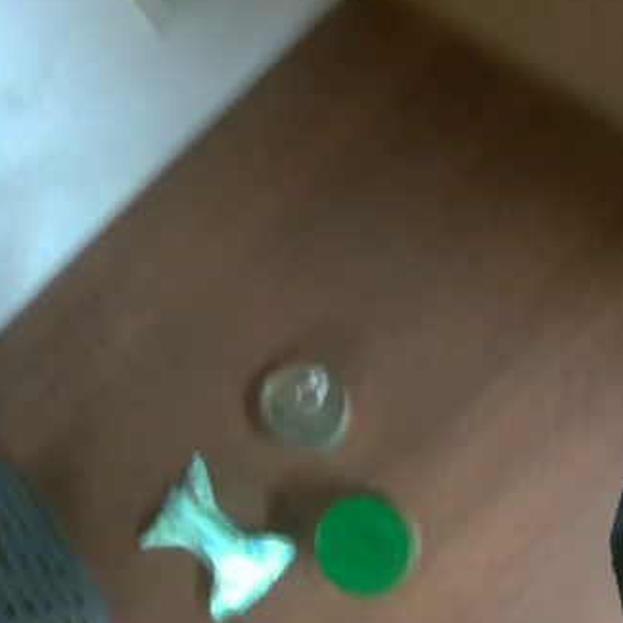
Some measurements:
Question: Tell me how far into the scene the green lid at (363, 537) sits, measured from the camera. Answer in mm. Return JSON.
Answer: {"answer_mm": 437}

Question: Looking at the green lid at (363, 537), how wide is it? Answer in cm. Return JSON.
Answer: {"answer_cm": 6.6}

